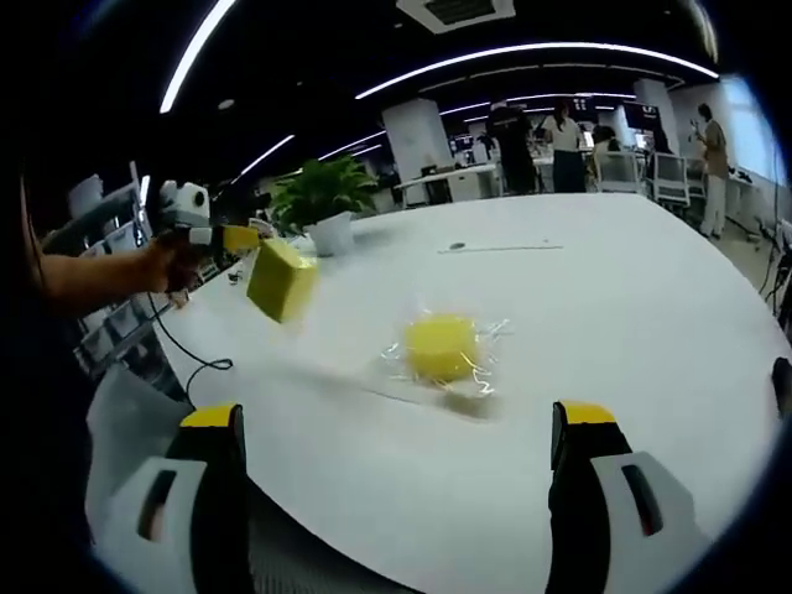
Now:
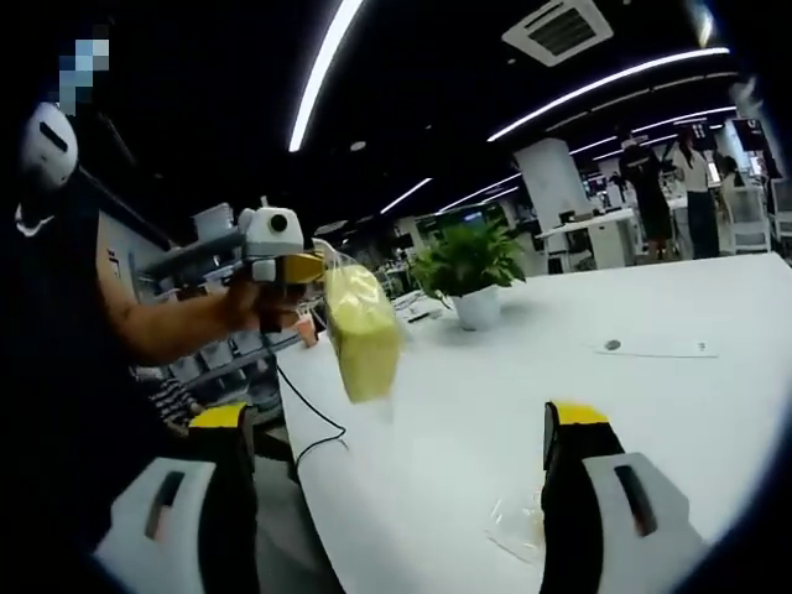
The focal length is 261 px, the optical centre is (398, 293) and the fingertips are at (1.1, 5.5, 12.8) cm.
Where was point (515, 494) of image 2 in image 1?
[376, 351]
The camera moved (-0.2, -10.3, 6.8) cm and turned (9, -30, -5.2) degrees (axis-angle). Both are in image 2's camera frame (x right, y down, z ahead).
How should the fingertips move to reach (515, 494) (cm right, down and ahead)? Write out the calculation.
In image 1: (376, 351)
Lens distortion: too large to triangulate
Depth ≈ 21.7 cm
Right of the camera ≈ 13.9 cm
Down from the camera ≈ 23.8 cm
Offset = (right, down, depth) − fingertips = (13.9, 23.8, 21.7) − (1.1, 5.5, 12.8) = (12.8, 18.3, 8.9) cm
Is that point where the fingertips would close? no
